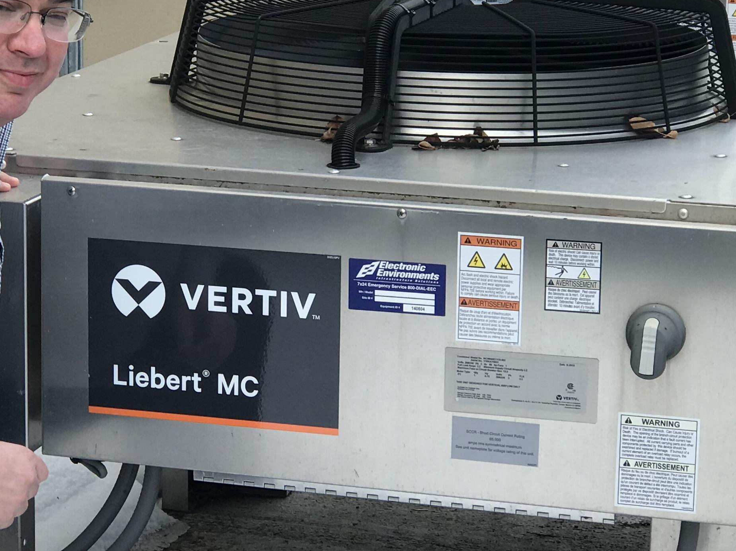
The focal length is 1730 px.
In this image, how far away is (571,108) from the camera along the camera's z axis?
2307 mm

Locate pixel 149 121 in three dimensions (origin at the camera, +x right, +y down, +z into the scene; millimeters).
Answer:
(-307, -217, 2414)

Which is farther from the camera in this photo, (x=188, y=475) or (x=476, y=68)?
(x=188, y=475)

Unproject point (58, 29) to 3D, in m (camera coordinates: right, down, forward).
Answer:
(-0.36, -0.29, 1.99)

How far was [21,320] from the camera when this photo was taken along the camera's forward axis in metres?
2.19

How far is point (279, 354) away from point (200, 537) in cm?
140

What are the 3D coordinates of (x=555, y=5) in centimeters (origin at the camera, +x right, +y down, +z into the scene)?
(28, -41, 264)

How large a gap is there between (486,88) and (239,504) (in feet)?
5.17

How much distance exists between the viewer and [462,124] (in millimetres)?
2295

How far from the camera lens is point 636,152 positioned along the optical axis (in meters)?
2.26

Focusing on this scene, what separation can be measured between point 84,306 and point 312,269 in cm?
31

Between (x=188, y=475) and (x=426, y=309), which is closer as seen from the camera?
(x=426, y=309)

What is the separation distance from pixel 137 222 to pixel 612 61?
693 millimetres

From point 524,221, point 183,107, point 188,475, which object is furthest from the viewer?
point 188,475

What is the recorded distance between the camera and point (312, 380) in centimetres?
214

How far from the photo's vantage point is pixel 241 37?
2498 millimetres

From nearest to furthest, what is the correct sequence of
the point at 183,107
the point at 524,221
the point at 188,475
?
the point at 524,221
the point at 183,107
the point at 188,475

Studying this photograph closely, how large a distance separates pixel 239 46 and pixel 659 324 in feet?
2.59

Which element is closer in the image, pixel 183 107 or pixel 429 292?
pixel 429 292

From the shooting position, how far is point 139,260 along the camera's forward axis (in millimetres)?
2159

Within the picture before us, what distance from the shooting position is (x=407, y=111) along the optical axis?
2.29 metres

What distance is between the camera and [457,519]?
3.55 m

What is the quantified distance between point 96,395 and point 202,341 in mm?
168
